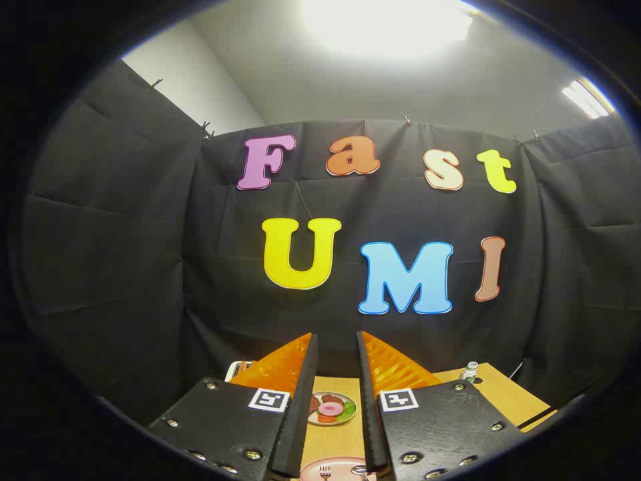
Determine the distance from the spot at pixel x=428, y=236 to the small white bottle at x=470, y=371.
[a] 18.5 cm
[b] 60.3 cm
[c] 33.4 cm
b
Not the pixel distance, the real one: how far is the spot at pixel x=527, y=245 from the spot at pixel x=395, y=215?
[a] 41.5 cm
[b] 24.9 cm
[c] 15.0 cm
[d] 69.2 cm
d
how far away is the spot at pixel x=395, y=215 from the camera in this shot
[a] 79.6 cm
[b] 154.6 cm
a
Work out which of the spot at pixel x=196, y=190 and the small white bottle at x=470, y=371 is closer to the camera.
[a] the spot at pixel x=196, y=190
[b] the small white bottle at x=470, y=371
b
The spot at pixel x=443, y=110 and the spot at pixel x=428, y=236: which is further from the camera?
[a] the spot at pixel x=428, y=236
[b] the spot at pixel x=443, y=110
b
